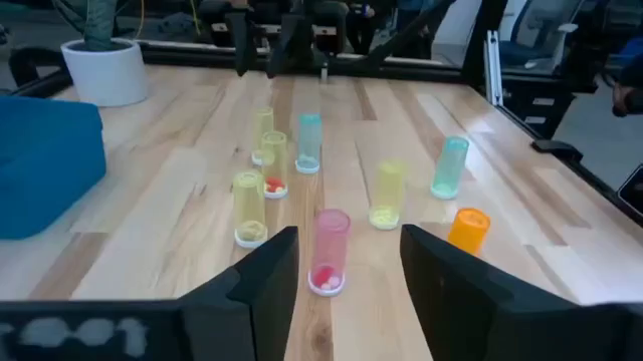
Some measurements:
Question: From the camera's view, which side of the pink bottle at x=327, y=279 should I push, left or right, to slide it away from the small orange translucent pill bottle at x=472, y=222?
Answer: Right

Question: After rotating the photo 90 degrees clockwise, is the pink bottle at x=327, y=279 higher or lower than the small orange translucent pill bottle at x=472, y=222?
Answer: Higher

